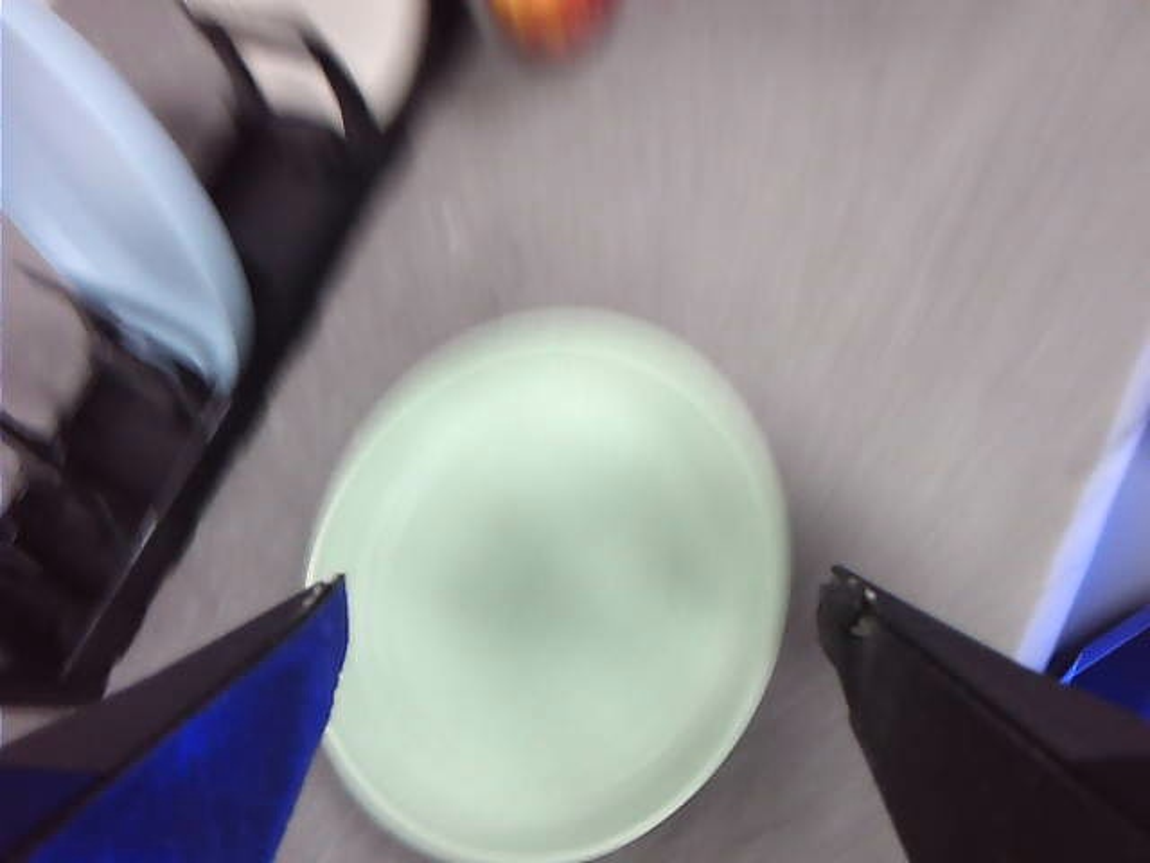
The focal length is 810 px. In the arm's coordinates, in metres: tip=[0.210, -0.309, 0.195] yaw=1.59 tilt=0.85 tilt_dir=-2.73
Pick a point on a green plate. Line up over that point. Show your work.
Green plate: pixel (552, 525)
Going straight down, the gripper lands at: (808, 716)
Gap right in the picture ≈ -0.094 m
Gap up in the picture ≈ 0.077 m
Picture right, in the arm's axes = (cos(yaw), sin(yaw)) = (cos(1.59), sin(1.59)) = (-0.019, 1.000)
Picture up, in the arm's axes = (-sin(yaw), cos(yaw)) = (-1.000, -0.019)
Move = gap right × picture right + gap up × picture up = -0.094 × (-0.019, 1.000) + 0.077 × (-1.000, -0.019) = (-0.075, -0.095) m
New position = tip + move = (0.210, -0.309) + (-0.075, -0.095) = (0.135, -0.404) m
Distance to move = √((-0.075)² + (-0.095)²) = 0.121 m
Lined up already (within 0.02 m)? 0.121 ≥ 0.02, so no
